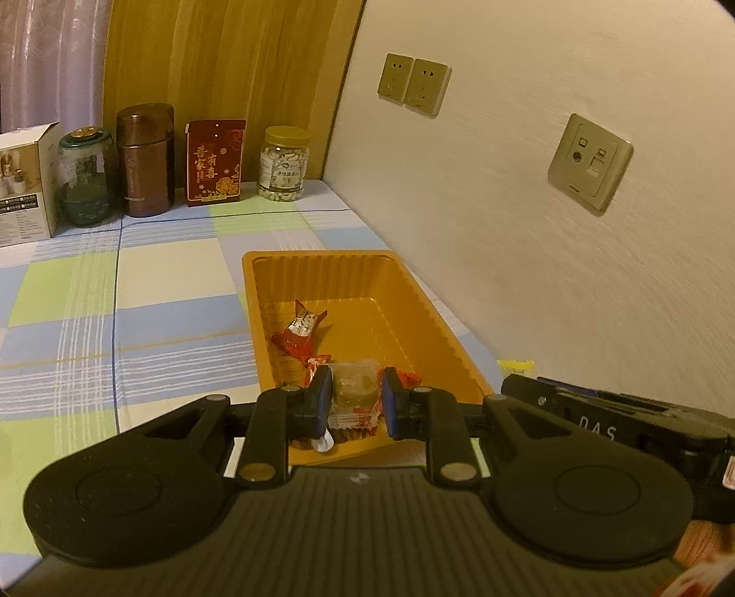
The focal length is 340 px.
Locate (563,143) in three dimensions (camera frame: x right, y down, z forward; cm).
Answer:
(23.1, -16.6, 31.0)

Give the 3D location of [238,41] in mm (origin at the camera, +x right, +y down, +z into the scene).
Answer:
(-224, -469, 491)

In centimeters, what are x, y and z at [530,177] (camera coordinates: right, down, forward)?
(20.9, -13.8, 36.2)

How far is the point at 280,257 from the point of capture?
1.358ft

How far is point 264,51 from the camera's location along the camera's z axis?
530 millimetres

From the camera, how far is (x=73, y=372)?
0.274 metres

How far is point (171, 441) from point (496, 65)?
49.8 cm

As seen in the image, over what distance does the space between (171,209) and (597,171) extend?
0.663 m

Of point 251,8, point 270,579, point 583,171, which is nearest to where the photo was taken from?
point 270,579

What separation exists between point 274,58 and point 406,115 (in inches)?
11.62

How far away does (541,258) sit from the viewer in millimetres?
371

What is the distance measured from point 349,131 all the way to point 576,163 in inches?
19.50

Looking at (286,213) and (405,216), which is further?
(286,213)

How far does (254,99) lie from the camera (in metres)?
0.589

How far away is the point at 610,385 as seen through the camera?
11.93 inches

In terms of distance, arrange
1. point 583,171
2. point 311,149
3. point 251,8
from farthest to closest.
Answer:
point 311,149, point 251,8, point 583,171

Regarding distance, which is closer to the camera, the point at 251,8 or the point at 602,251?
the point at 602,251

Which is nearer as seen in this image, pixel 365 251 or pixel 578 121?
pixel 578 121

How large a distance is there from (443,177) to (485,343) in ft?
0.828

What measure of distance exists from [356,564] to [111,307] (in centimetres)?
45.3

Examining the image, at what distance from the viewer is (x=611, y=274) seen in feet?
0.966

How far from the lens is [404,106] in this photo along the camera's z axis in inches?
20.65

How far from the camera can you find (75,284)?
1.200 ft
